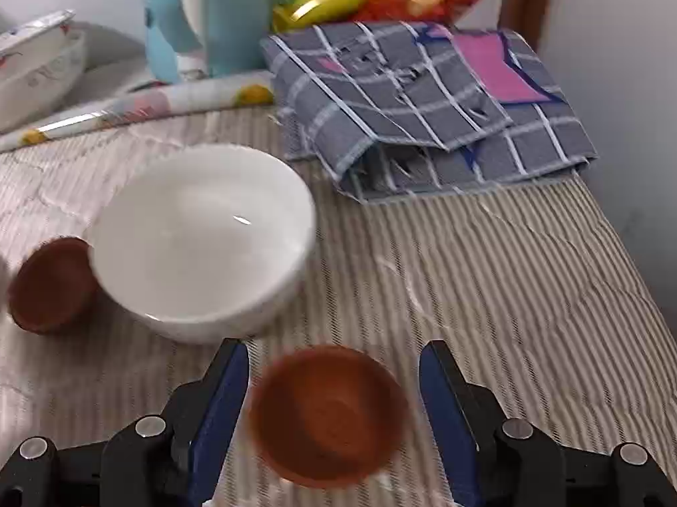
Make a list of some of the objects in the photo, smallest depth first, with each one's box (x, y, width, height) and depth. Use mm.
1. brown bowl: [250, 346, 157, 142]; 190 mm
2. brown bowl: [8, 237, 91, 97]; 227 mm
3. white bowl: [85, 145, 231, 198]; 248 mm
4. checkered cloth: [264, 23, 332, 178]; 307 mm

